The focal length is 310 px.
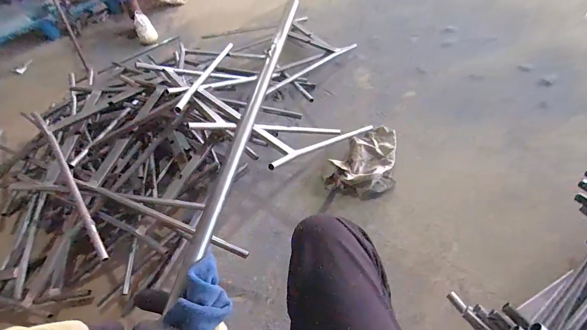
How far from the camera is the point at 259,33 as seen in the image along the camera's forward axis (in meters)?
1.570

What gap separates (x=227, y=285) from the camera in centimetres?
88.9

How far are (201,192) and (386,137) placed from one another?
27.19 inches

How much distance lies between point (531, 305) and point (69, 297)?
3.920ft

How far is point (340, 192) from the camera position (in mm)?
1049

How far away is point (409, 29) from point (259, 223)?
4.329 ft

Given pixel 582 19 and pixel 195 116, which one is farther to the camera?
pixel 582 19

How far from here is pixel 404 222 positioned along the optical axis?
943 millimetres

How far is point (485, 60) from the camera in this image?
59.14 inches

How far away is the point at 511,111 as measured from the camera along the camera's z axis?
4.216ft

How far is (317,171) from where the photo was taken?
43.13 inches

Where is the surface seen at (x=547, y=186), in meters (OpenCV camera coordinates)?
(0.835, 0.071, 1.026)

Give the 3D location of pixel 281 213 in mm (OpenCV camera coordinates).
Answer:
(-39, 156, 1001)

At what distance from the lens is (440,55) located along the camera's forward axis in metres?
1.573

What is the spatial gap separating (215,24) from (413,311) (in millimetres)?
1768

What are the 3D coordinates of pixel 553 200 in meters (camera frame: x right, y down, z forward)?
(0.832, 0.113, 0.999)

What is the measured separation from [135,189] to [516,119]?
4.828 ft

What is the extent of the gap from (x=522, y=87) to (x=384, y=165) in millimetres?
800

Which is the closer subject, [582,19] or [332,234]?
[332,234]

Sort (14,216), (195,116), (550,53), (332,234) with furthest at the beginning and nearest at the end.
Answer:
(550,53)
(14,216)
(195,116)
(332,234)

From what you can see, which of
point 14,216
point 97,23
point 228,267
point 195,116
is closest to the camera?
point 228,267

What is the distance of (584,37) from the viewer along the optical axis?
1474mm
